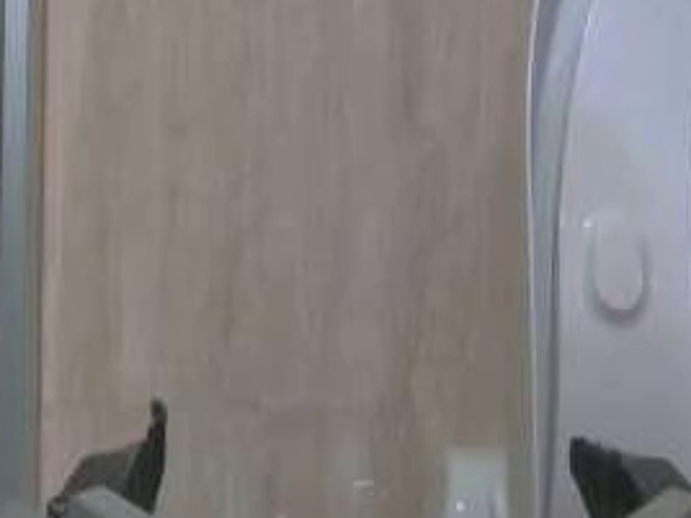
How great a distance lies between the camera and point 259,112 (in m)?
0.817

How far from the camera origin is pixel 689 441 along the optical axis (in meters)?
0.460

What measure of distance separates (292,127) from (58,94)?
0.228 metres

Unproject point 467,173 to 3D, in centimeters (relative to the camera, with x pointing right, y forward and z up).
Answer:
(11.8, 82.7, 6.4)

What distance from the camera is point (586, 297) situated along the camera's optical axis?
0.474 meters

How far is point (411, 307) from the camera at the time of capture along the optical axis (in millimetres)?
822

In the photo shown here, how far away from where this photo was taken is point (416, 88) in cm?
82.7

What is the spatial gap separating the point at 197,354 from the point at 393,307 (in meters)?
0.192

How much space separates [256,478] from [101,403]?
0.156m

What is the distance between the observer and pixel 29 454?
2.444 ft

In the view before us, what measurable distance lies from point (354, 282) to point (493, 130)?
0.179m

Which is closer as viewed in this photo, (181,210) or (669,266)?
(669,266)

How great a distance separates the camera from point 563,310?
0.473 metres

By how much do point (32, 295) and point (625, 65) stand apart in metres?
0.534

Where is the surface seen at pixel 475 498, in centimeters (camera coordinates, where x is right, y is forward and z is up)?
(9.9, 65.6, -13.8)

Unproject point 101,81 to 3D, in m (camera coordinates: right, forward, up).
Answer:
(-0.240, 0.806, 0.130)

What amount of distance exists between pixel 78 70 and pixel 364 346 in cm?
34.3

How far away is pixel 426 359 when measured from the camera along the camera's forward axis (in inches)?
32.32

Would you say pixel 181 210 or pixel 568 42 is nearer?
pixel 568 42

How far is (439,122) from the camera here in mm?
827
